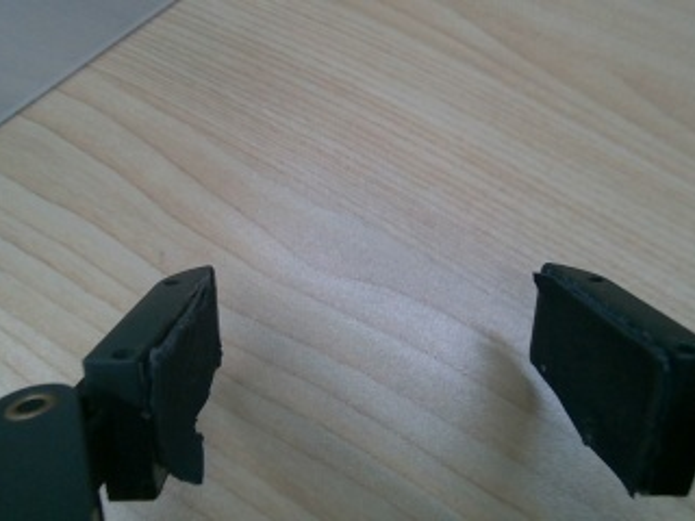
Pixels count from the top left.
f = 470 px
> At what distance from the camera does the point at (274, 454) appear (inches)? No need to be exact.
It's roughly 4 in from the lens.
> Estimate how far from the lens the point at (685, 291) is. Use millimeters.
Maybe 121 mm.
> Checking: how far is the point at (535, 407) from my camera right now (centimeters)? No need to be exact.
The camera is 11 cm from the point at (535, 407).
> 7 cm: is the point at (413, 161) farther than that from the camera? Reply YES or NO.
YES
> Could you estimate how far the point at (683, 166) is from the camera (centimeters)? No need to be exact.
The depth is 14 cm.
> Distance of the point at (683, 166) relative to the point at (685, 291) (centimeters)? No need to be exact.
Around 4 cm, point to point.
